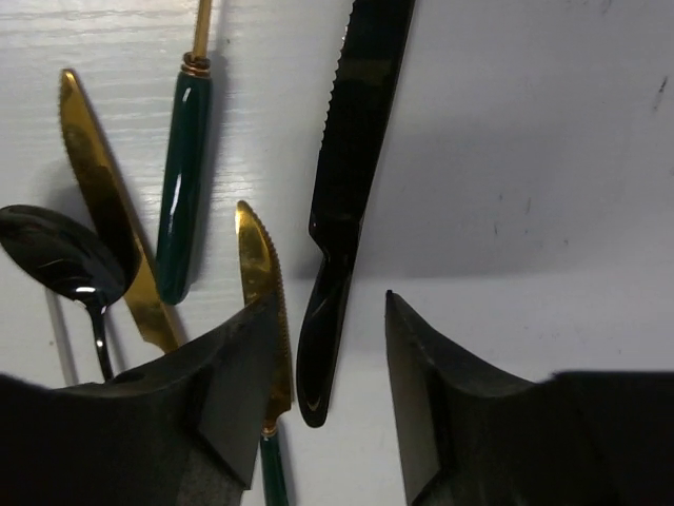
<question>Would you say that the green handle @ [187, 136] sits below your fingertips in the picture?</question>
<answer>No.</answer>
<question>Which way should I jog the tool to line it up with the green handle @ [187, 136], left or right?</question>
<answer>left</answer>
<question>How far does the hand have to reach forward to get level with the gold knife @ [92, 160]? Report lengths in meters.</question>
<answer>Estimated 0.027 meters.</answer>
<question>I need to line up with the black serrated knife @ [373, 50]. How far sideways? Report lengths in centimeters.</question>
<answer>Approximately 1.3 centimeters to the right.</answer>
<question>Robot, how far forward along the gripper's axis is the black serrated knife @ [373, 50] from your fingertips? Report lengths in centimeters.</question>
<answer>Still 4.0 centimeters.</answer>
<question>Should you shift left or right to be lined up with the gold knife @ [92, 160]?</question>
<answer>Looks like left.</answer>
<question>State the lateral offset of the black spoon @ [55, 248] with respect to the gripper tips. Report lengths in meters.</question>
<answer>I'd say 0.087 meters to the left.</answer>
